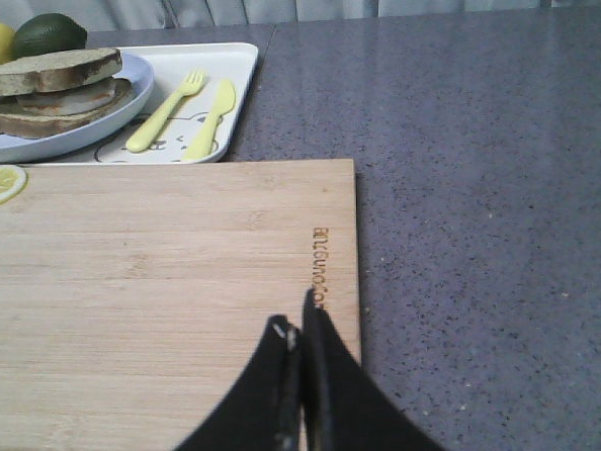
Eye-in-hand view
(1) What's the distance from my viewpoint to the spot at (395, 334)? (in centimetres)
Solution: 29.0 centimetres
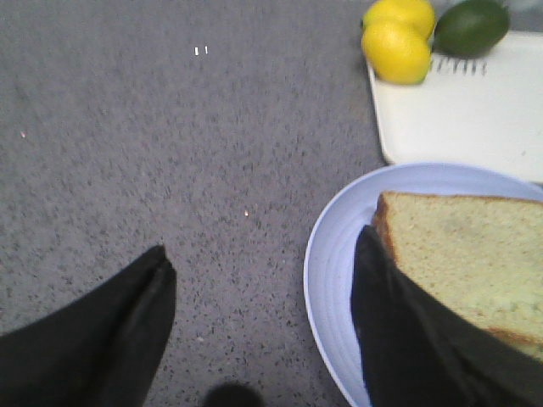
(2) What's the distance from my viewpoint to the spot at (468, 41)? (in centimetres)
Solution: 46.7 centimetres
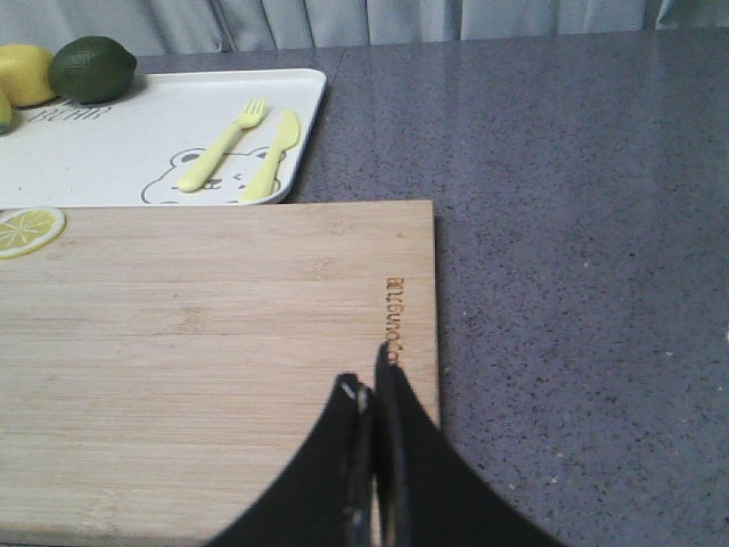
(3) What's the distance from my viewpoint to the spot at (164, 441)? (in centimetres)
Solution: 26.5 centimetres
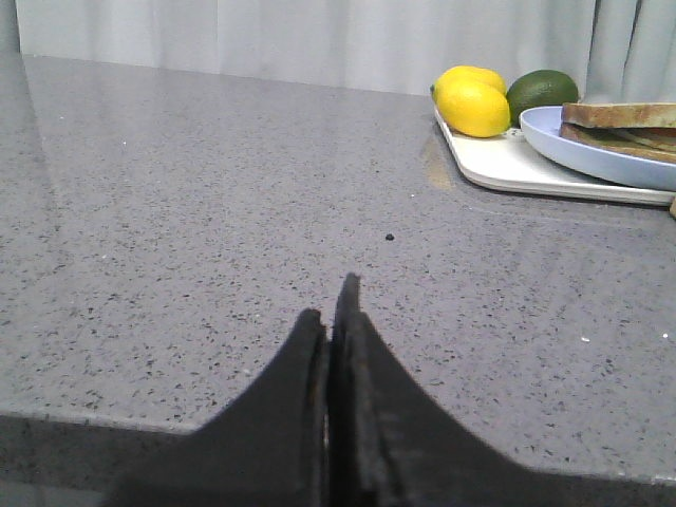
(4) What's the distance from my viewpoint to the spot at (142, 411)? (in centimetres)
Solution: 19.3 centimetres
